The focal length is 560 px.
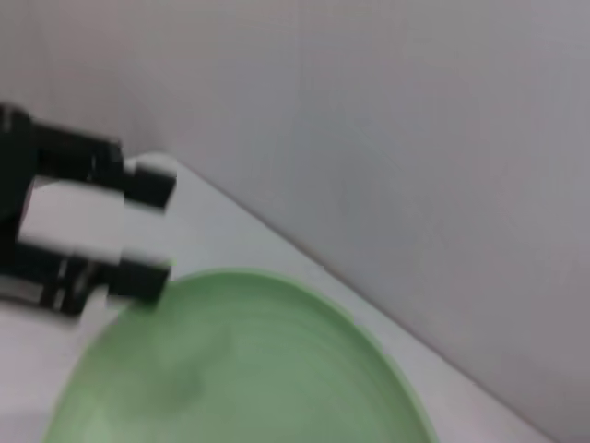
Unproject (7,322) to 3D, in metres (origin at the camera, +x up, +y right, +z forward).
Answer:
(-0.092, -0.271, 0.521)

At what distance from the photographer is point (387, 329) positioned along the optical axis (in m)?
0.541

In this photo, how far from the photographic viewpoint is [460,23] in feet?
1.181

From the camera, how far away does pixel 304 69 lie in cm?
49.5

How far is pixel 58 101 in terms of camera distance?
102.6cm

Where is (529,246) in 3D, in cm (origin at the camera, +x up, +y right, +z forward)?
(-1.7, 16.3, 40.2)

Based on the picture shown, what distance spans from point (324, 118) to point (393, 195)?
0.095m

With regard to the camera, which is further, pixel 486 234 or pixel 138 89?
pixel 138 89

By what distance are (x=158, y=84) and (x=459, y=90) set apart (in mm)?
446

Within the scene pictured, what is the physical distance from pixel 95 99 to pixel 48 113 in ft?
0.572

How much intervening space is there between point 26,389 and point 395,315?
33.3 cm

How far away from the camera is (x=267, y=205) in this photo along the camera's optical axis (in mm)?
645

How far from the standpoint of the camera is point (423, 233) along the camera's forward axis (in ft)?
1.563

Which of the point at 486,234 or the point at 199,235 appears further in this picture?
the point at 199,235

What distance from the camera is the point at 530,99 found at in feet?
1.158

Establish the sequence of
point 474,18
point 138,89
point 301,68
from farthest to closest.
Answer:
point 138,89
point 301,68
point 474,18

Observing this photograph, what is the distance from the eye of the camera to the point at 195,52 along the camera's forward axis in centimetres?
61.7

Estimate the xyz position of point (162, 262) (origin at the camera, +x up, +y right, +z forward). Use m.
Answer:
(-0.043, -0.150, 0.605)

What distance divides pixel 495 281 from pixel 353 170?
15.6cm

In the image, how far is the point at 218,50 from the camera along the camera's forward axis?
580 millimetres

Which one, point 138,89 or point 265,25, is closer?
point 265,25

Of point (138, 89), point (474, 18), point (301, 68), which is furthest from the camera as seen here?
point (138, 89)

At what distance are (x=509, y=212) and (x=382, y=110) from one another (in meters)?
0.127
